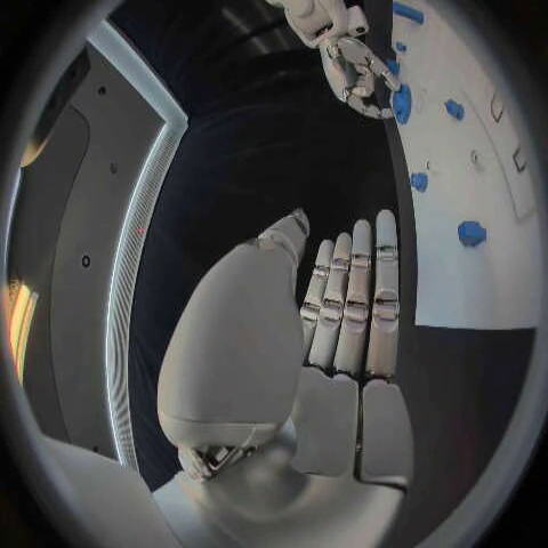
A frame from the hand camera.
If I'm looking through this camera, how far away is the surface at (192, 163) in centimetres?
Around 99.5 cm

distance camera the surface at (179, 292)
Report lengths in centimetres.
Around 78.6 cm

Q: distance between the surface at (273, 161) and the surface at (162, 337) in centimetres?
Around 105.6 cm

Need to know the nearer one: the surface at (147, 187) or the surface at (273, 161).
The surface at (273, 161)

